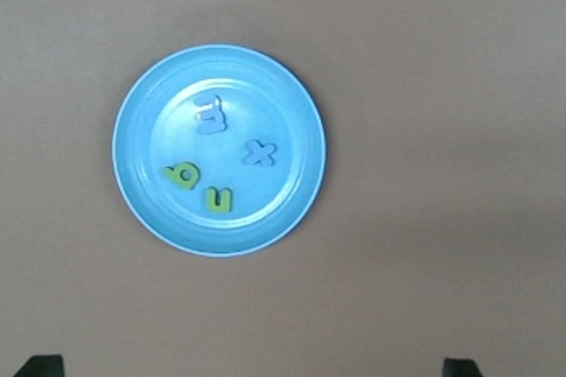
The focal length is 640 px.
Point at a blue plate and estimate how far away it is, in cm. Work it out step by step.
Position in the image: (278, 206)
Endpoints: (112, 150), (326, 150)
Size in the image = 326 - 112 = 214 px
True size ≈ 20.1 cm
Depth = focal length · true size / size in the image = 640 · 20.1 / 214 = 60.1 cm
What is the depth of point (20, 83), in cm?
61.6
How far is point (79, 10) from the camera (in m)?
0.609
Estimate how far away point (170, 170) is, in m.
0.618
